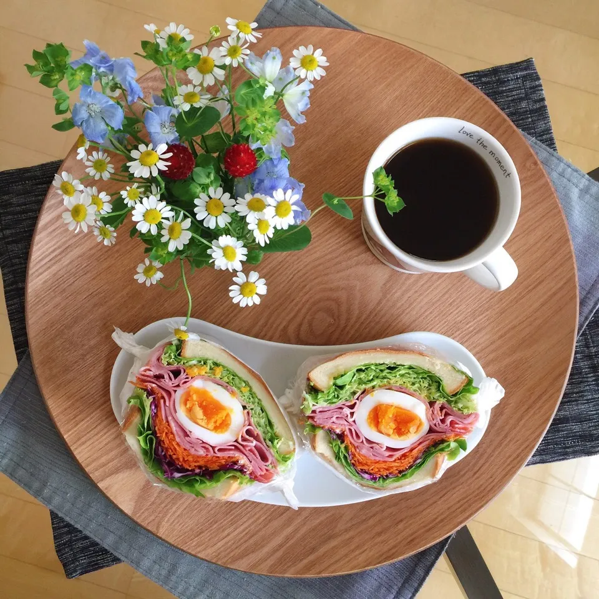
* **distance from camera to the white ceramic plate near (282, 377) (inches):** 21.4
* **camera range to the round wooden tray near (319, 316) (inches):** 21.3
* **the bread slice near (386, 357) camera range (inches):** 20.5
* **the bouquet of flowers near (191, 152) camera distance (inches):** 18.1
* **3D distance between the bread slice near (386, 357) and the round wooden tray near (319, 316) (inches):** 2.1
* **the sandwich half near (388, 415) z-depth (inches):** 20.3
